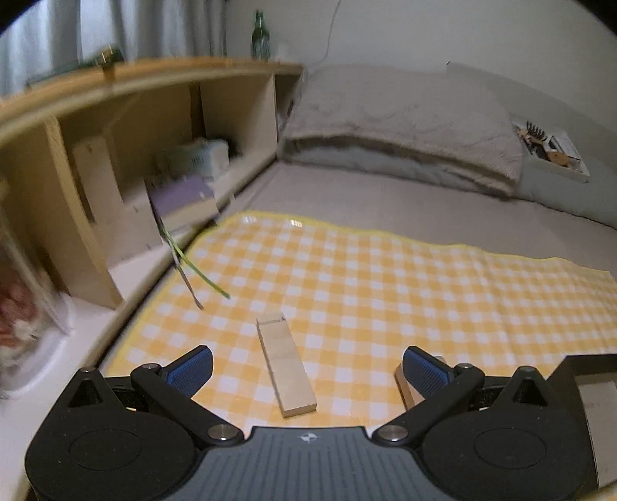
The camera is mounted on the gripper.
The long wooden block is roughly 35 millimetres across.
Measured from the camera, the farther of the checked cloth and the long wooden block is the checked cloth.
